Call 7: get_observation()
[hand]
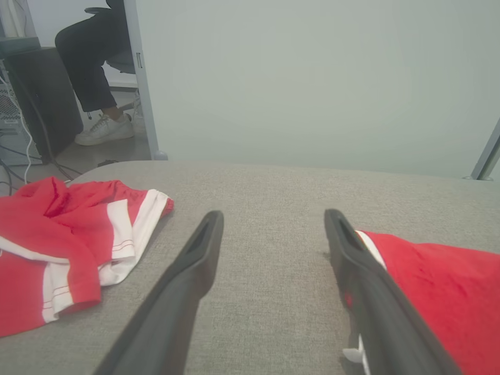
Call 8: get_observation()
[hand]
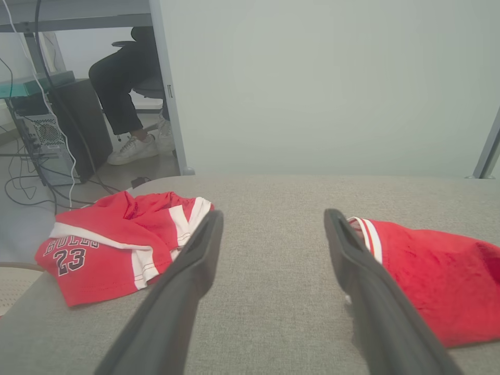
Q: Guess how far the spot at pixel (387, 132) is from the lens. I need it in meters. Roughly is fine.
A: 0.75m
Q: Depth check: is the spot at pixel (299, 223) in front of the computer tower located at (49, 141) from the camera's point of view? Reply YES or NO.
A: YES
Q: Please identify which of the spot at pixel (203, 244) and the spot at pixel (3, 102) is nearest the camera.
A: the spot at pixel (203, 244)
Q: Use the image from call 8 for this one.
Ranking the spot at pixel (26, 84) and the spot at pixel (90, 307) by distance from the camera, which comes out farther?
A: the spot at pixel (26, 84)
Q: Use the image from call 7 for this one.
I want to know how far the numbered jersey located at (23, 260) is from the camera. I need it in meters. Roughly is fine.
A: 0.23m
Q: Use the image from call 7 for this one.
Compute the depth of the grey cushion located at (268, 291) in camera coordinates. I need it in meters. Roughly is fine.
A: 0.21m
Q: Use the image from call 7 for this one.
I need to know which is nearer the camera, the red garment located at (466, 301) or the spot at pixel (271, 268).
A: the red garment located at (466, 301)
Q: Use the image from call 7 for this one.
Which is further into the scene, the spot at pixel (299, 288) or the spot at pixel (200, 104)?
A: the spot at pixel (200, 104)
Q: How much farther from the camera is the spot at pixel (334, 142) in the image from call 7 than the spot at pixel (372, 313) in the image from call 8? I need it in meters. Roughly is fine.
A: 0.66m
